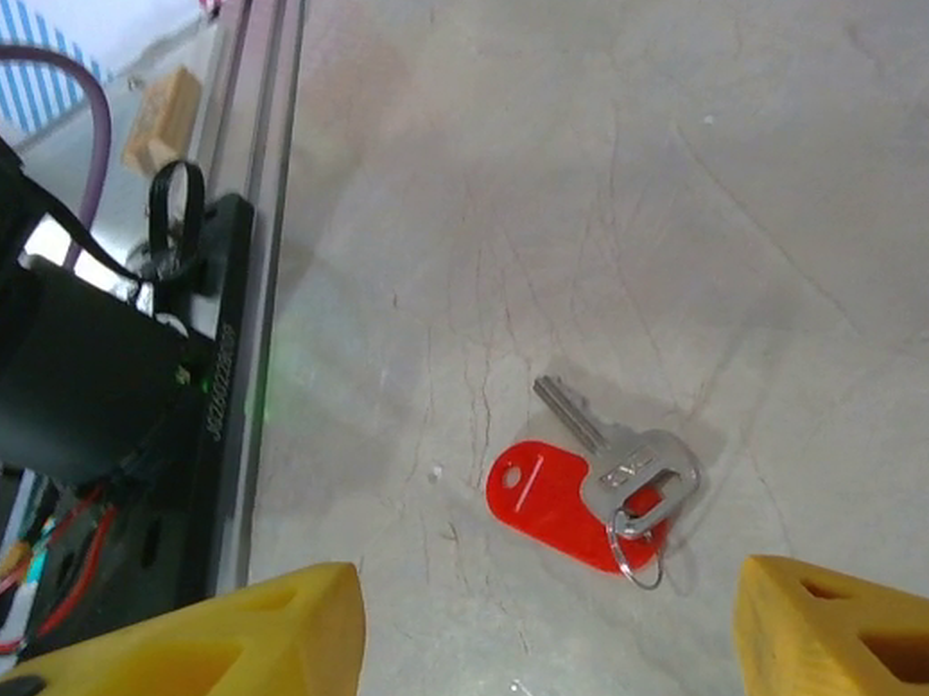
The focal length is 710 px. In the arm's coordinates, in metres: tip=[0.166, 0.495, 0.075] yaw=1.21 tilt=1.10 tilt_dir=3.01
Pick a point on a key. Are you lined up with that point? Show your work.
Key: pixel (590, 485)
Spot straight below the gripper: (678, 668)
Error right in the image ≈ -0.014 m
Error up in the image ≈ 0.040 m
Image right, in the arm's axes = (cos(yaw), sin(yaw)) = (cos(1.21), sin(1.21)) = (0.353, 0.936)
Image up, in the arm's axes = (-sin(yaw), cos(yaw)) = (-0.936, 0.353)
Move = error right × image right + error up × image up = -0.014 × (0.353, 0.936) + 0.040 × (-0.936, 0.353) = (-0.042, 0.001) m
Target = tip + move = (0.166, 0.495) + (-0.042, 0.001) = (0.124, 0.496) m
Length of the move = √((-0.042)² + 0.001²) = 0.042 m
Lined up (within 0.02 m)? 0.042 ≥ 0.02, so no
